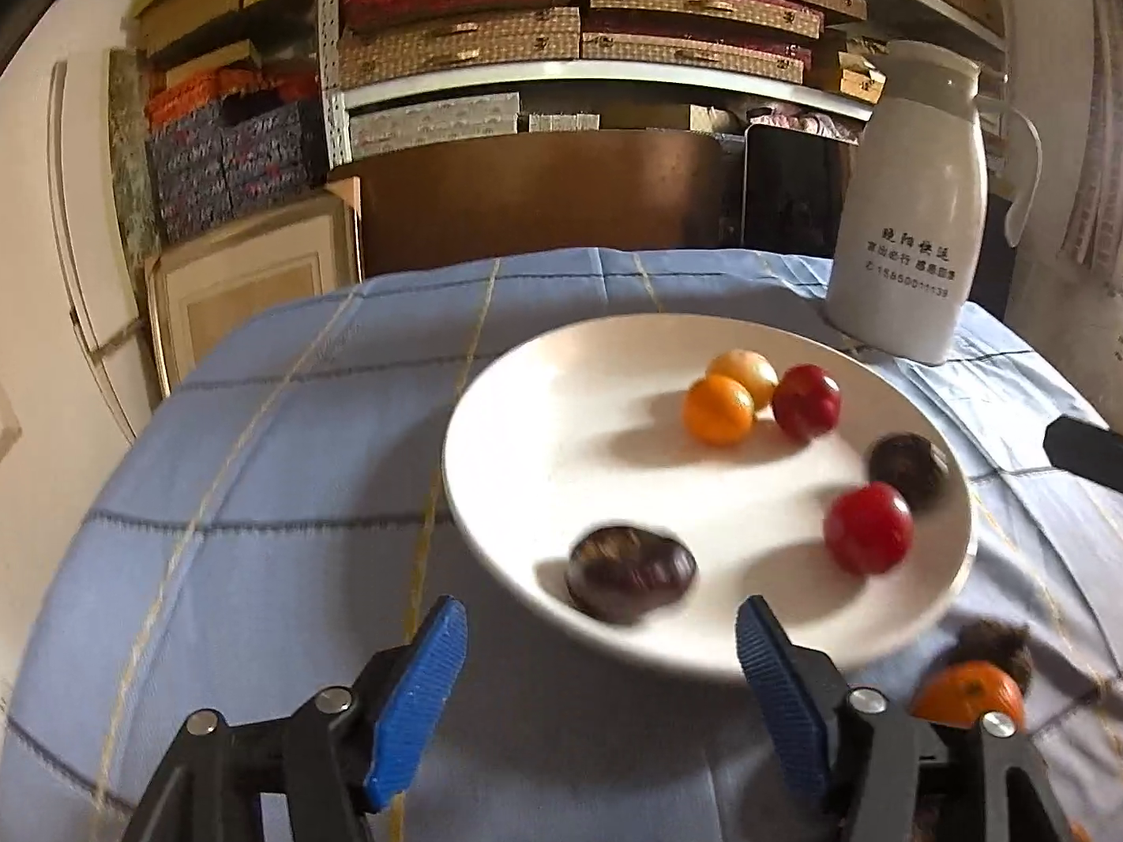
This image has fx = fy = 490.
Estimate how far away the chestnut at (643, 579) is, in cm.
16.9
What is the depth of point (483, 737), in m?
0.14
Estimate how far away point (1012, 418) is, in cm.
30.2
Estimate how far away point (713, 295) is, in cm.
43.4
